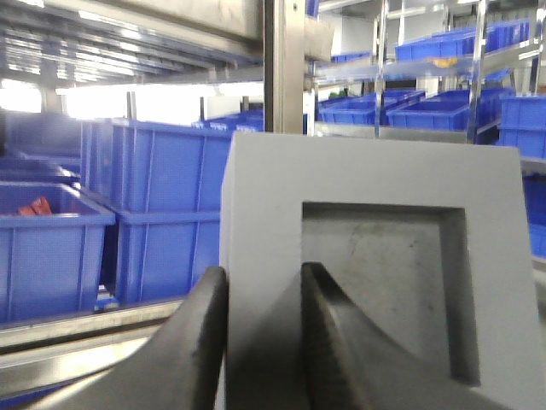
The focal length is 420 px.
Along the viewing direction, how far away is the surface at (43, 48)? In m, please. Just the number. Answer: 1.080
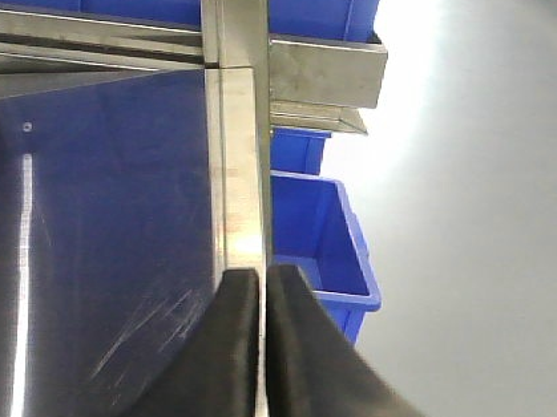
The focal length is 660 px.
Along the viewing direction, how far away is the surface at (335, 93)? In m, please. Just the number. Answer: 0.726
